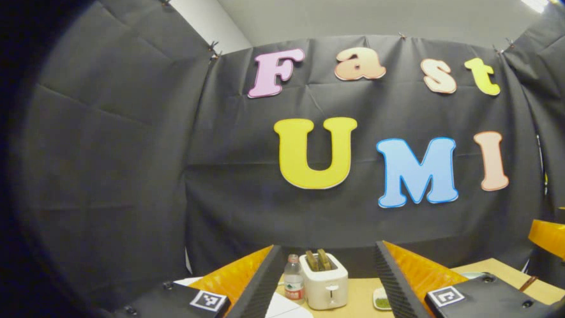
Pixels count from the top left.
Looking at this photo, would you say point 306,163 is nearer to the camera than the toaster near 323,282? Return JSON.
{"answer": false}
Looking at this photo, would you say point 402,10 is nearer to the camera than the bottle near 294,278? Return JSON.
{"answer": false}
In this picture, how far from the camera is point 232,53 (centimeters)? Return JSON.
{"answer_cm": 115.8}
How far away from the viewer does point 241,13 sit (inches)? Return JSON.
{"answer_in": 78.6}
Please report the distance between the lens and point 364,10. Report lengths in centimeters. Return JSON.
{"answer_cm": 156.0}
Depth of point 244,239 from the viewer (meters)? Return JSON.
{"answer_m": 0.844}
